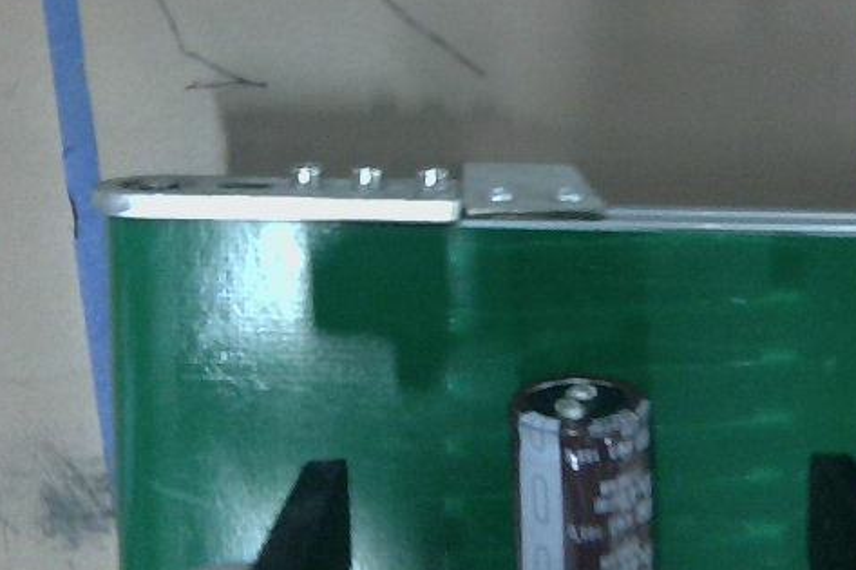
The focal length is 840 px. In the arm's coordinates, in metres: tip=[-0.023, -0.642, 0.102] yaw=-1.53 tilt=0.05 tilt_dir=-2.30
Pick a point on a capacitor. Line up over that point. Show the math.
Capacitor: pixel (581, 427)
Spot straight below the gripper: (561, 433)
Offset right in the image: about 0.005 m
Offset up in the image: about 0.002 m
Image right, in the arm's axes = (cos(yaw), sin(yaw)) = (cos(-1.53), sin(-1.53)) = (0.041, -0.999)
Image up, in the arm's axes = (-sin(yaw), cos(yaw)) = (0.999, 0.041)
Move = offset right * image right + offset up * image up = 0.005 * (0.041, -0.999) + 0.002 * (0.999, 0.041) = (0.002, -0.005) m
Goal = tip + move = (-0.023, -0.642) + (0.002, -0.005) = (-0.021, -0.647) m
Distance to move = sqrt(0.002^2 + (-0.005)^2) = 0.005 m
Lined up to begin with (within 0.02 m)? 0.005 < 0.02, so yes
